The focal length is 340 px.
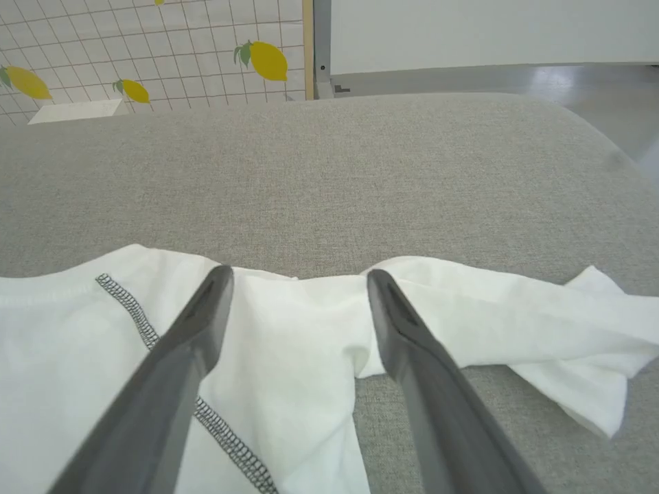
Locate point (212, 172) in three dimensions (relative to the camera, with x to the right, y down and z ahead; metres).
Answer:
(-0.095, -0.061, 0.266)

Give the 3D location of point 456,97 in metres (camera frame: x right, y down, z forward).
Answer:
(0.126, -0.149, 0.352)

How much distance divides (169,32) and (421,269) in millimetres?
787

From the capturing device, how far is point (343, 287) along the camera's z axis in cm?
18.5

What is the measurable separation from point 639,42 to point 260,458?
140.6 centimetres

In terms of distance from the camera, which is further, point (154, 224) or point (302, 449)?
point (154, 224)

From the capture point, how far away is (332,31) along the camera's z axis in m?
0.88

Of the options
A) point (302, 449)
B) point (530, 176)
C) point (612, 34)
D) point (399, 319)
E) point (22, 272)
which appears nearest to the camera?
point (399, 319)

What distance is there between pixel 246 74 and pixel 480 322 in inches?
30.99

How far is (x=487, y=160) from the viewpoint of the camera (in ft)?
0.92

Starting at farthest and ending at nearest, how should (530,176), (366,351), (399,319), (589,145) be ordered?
(589,145) > (530,176) > (366,351) > (399,319)

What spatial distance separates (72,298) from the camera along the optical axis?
0.595ft

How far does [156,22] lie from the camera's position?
2.175ft

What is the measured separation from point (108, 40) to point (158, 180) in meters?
0.68

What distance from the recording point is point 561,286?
7.85 inches

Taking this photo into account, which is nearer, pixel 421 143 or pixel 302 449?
pixel 302 449

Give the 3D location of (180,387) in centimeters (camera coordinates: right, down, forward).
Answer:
(-3.2, 3.0, 6.9)

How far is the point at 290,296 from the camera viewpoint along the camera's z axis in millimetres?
177

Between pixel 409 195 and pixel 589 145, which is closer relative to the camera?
pixel 409 195

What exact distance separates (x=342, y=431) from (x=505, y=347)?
0.09 m

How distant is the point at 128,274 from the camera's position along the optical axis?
0.19 meters

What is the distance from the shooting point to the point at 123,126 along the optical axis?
1.037ft

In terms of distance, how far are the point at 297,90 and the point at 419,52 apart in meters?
0.38
